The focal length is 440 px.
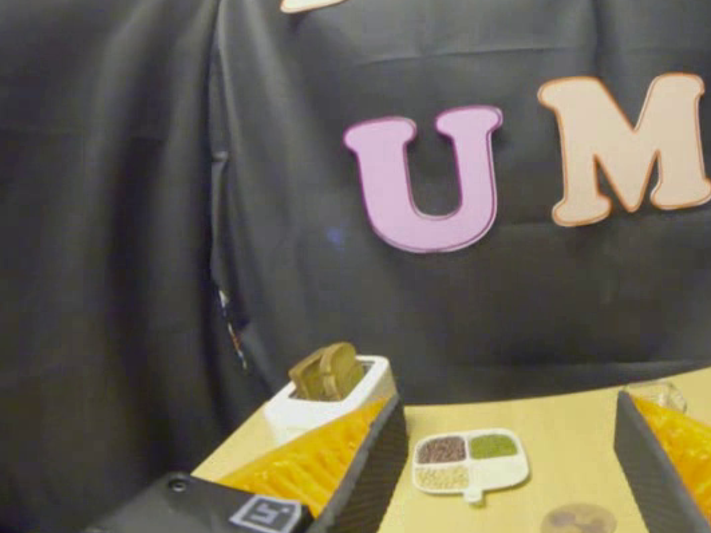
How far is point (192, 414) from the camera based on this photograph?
967mm

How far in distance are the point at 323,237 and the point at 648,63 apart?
766mm

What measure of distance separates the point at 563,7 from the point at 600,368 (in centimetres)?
85.4

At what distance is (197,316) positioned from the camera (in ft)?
3.21

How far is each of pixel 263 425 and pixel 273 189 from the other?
1.712 feet

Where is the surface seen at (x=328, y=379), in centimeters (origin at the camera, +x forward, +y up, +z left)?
(54.3, -16.1, 4.2)

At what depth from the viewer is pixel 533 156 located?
72.8 cm

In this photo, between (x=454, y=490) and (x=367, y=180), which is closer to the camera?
(x=454, y=490)

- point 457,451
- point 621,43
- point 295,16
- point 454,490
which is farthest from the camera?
point 295,16

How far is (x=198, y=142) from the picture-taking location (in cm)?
94.9

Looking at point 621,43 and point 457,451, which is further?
point 621,43

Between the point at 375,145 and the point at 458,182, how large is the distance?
0.18 meters

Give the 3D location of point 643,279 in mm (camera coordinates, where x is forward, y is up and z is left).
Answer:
(701, -37, -536)

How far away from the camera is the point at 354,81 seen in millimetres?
814

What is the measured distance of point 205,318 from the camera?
3.272ft

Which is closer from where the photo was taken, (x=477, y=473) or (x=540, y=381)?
(x=477, y=473)

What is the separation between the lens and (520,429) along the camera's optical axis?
58.4 cm

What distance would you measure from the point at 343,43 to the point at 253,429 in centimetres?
85.6

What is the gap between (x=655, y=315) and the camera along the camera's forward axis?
27.70 inches

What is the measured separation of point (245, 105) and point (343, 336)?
0.60 meters

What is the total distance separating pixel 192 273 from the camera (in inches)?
38.12

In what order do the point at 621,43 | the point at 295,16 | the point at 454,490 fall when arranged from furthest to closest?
the point at 295,16, the point at 621,43, the point at 454,490

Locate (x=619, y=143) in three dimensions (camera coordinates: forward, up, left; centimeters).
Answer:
(66.9, 26.2, -47.1)
